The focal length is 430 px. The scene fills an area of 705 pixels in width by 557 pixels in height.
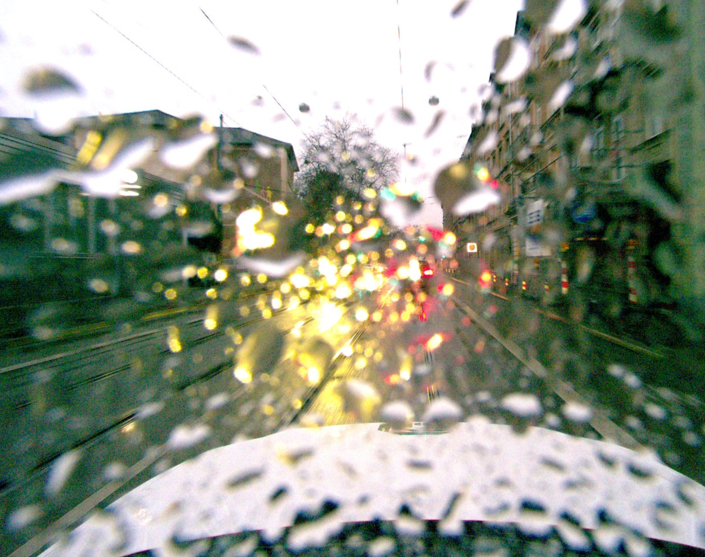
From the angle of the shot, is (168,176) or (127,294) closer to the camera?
(127,294)

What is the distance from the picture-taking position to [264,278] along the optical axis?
144ft

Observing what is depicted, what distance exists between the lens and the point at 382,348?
306 inches

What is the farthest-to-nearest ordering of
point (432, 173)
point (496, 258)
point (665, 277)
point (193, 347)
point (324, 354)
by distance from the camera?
point (496, 258) → point (432, 173) → point (665, 277) → point (193, 347) → point (324, 354)

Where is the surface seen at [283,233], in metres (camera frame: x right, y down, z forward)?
(-6.95, -4.81, 46.81)

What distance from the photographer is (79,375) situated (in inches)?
250

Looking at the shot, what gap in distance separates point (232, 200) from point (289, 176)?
7.99m

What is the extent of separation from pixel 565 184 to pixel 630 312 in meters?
4.83

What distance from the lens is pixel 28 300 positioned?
1628 cm

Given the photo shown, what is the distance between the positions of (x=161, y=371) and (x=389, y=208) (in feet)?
75.0

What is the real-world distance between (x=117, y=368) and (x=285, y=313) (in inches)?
257

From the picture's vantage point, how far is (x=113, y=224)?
65.7ft

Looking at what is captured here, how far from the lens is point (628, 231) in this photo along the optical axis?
11.9 m

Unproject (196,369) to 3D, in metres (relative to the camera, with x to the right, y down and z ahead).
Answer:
(-2.19, 1.28, 6.57)

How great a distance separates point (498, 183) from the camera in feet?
105

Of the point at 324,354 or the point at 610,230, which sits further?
the point at 610,230

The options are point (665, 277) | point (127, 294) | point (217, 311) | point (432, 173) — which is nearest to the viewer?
point (665, 277)

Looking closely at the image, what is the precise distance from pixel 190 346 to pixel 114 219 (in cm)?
1438

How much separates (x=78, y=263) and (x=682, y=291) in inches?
821

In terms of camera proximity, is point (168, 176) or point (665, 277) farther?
point (168, 176)

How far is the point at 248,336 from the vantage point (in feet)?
30.4

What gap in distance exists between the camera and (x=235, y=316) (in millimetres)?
12872

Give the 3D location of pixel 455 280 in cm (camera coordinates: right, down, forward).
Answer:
(1512, 23, 6021)
